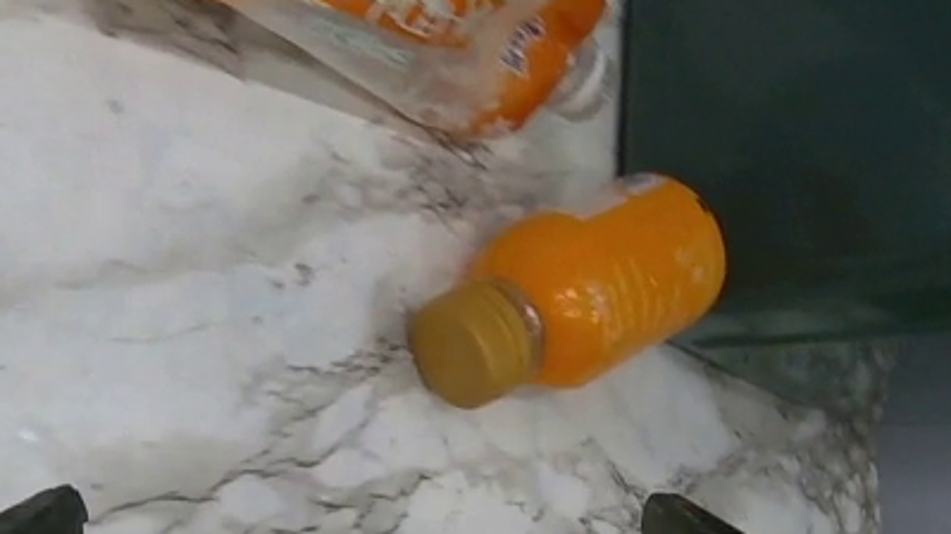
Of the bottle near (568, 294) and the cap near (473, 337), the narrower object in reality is the cap.
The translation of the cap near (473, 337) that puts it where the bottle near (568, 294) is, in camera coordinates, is 3.2 centimeters right, 1.5 centimeters up and 1.0 centimeters forward.
